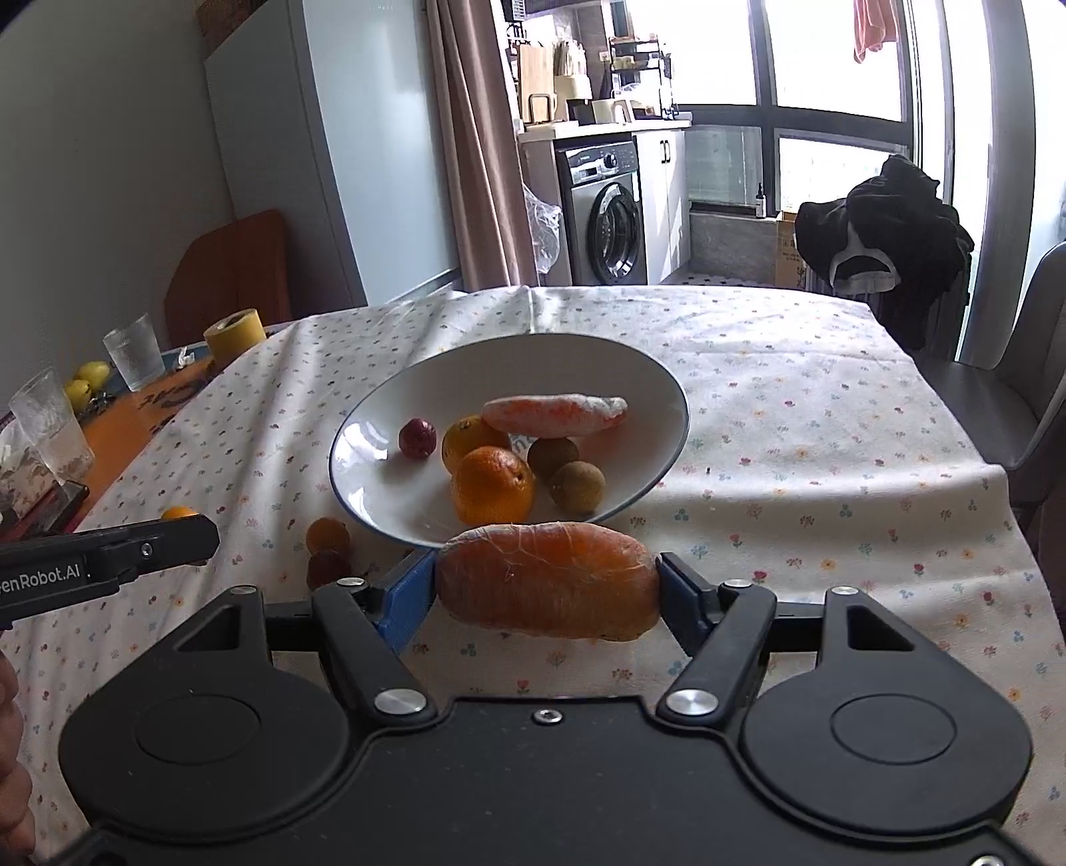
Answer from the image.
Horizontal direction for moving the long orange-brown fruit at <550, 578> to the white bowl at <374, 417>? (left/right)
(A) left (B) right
A

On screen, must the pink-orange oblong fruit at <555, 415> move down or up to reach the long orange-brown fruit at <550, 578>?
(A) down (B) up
A

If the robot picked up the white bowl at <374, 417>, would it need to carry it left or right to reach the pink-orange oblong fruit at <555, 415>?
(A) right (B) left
A

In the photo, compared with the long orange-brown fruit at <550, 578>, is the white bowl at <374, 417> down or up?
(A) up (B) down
A

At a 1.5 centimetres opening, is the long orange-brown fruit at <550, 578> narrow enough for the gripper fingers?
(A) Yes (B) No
B

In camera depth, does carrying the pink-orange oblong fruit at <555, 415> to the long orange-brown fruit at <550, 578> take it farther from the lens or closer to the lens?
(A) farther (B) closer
B

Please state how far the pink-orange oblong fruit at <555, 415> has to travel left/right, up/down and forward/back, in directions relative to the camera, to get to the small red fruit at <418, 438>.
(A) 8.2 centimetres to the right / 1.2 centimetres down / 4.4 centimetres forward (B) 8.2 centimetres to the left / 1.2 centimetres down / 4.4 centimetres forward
B

